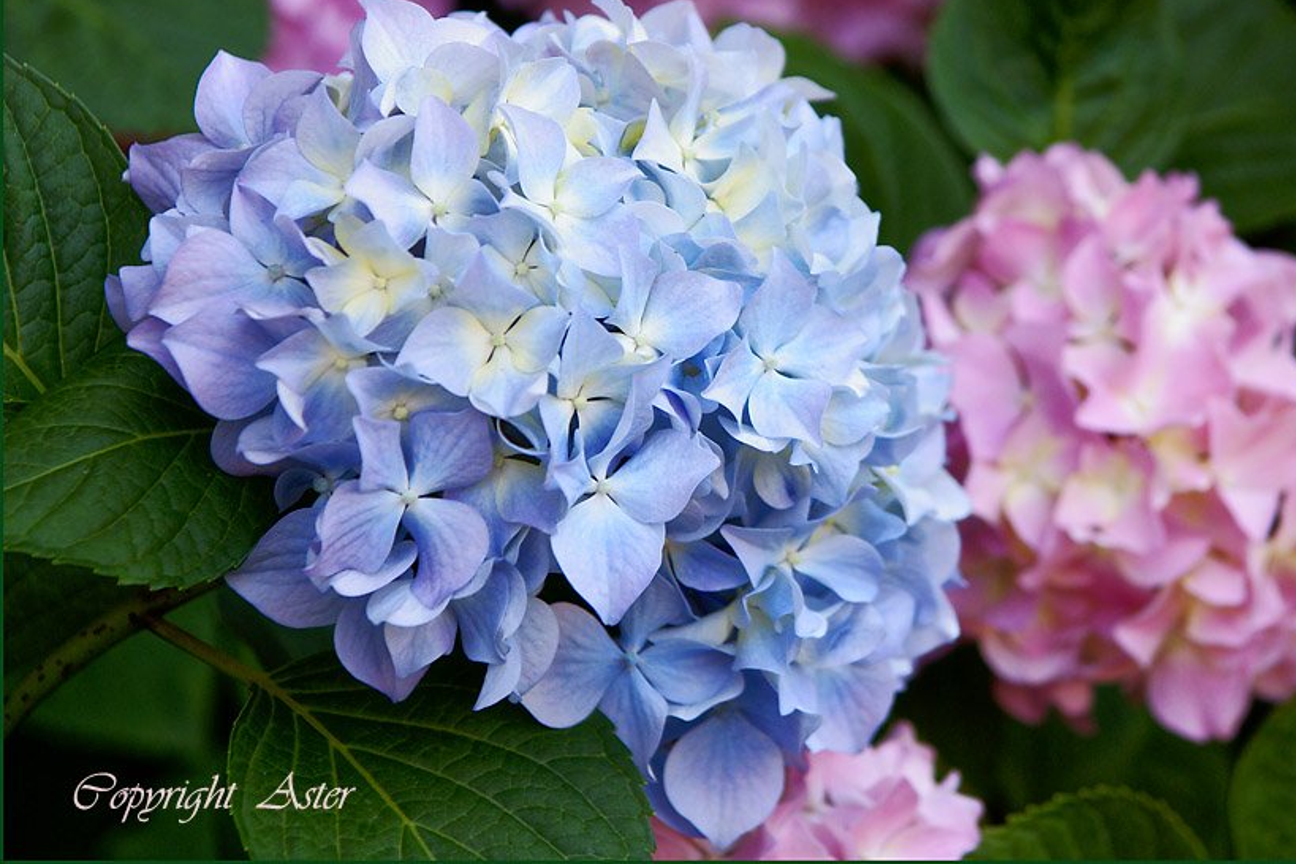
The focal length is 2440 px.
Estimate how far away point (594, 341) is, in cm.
41.5
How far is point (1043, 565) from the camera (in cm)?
57.3
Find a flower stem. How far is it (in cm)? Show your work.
Location: (208, 654)
Endpoints: (141, 617), (279, 692)
Size in the image = √((279 − 141)² + (692 − 617)²) = 157 px
Real size ≈ 2.9 cm
Distance from the camera = focal length × real size ÷ size in the image = 2440 × 2.9 ÷ 157 = 45.1 cm
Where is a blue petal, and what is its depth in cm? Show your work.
Location: (725, 777)
Endpoints: (717, 847), (730, 712)
Size in the image = √((730 − 717)² + (847 − 712)²) = 136 px
Real size ≈ 2.5 cm
Distance from the camera = focal length × real size ÷ size in the image = 2440 × 2.5 ÷ 136 = 44.9 cm
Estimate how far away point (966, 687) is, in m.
0.663
